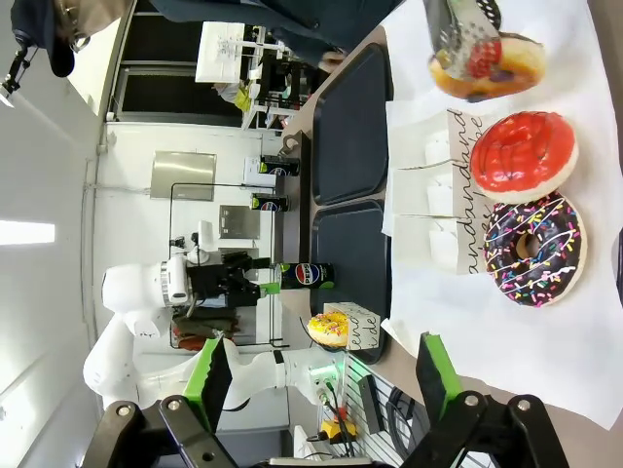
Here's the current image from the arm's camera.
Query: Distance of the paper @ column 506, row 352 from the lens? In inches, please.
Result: about 11.0 in
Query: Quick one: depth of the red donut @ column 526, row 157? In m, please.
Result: about 0.203 m
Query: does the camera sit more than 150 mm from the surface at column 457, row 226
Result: yes
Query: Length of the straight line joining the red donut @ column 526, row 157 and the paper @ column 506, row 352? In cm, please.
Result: about 17.9 cm
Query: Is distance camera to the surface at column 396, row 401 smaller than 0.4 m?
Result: no
